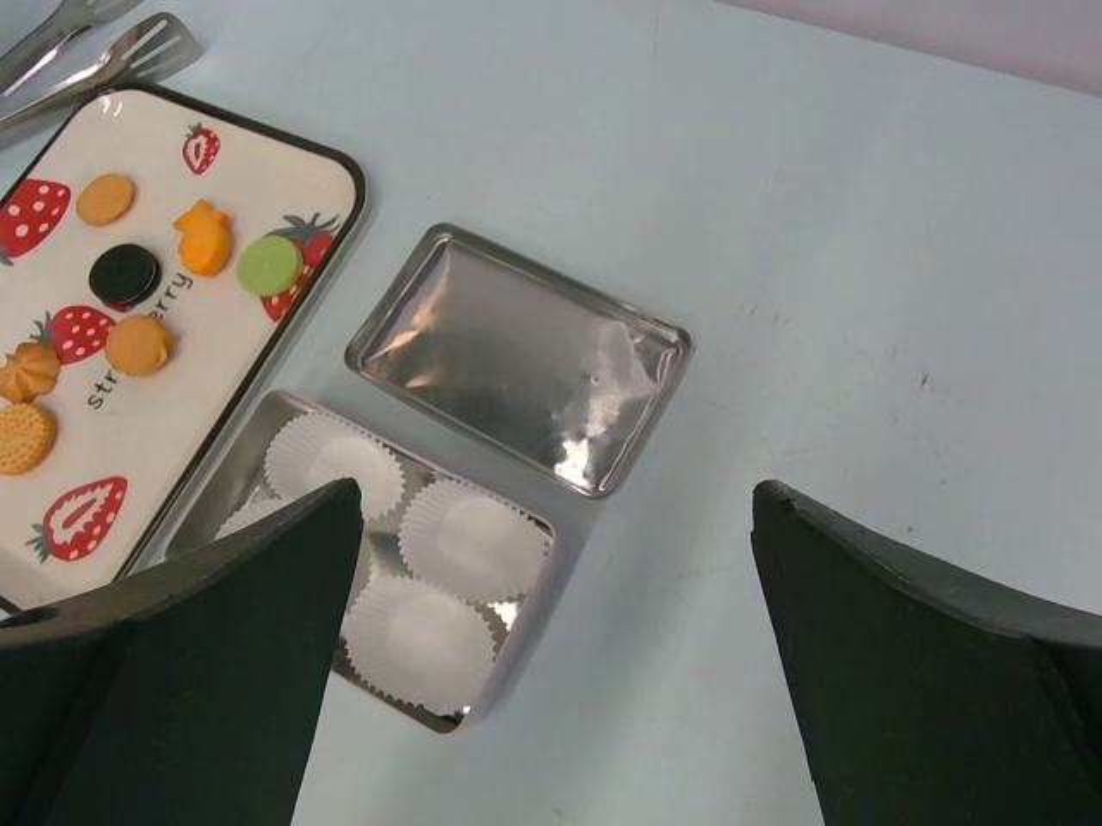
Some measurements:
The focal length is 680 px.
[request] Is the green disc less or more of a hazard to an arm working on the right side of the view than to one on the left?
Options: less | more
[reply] less
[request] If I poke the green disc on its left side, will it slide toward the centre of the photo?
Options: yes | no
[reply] yes
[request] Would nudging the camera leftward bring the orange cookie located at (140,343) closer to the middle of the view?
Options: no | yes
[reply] yes
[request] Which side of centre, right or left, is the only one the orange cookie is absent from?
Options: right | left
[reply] right
